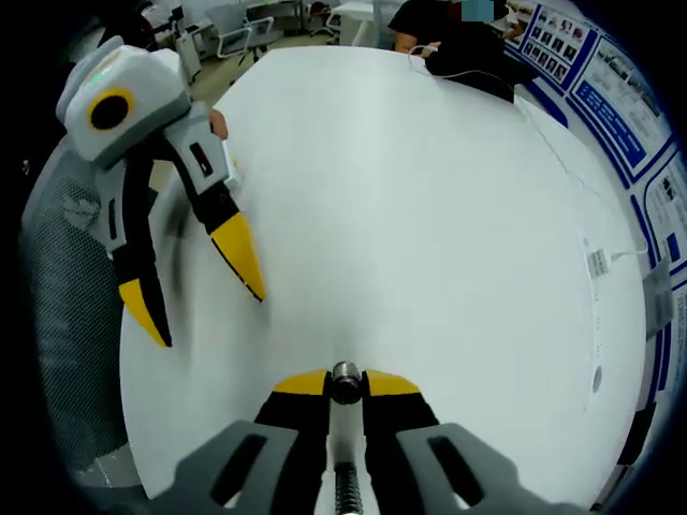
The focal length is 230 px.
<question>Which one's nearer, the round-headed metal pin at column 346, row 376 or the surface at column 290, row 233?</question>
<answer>the round-headed metal pin at column 346, row 376</answer>
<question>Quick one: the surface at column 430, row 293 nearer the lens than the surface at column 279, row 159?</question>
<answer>yes</answer>
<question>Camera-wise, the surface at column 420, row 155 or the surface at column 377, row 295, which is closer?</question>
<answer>The surface at column 377, row 295 is nearer.</answer>
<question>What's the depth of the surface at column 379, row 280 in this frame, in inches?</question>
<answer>Looks like 6.5 inches.</answer>
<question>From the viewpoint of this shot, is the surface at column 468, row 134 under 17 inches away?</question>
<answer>yes</answer>
